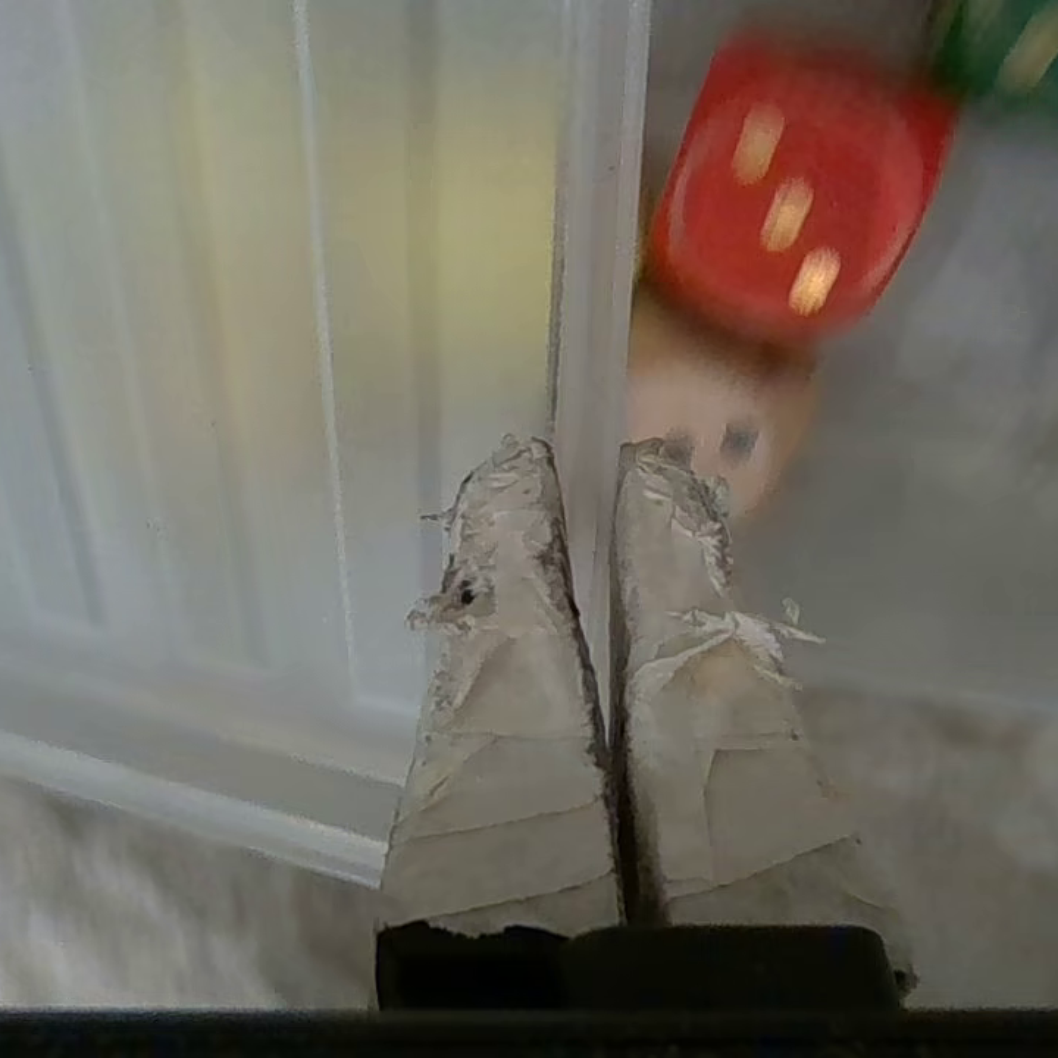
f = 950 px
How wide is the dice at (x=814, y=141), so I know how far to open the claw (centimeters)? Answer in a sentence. The width across the dice at (x=814, y=141) works out to 4.7 centimeters.
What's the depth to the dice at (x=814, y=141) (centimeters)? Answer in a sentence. Measured from the camera, the dice at (x=814, y=141) is 17.7 centimeters away.
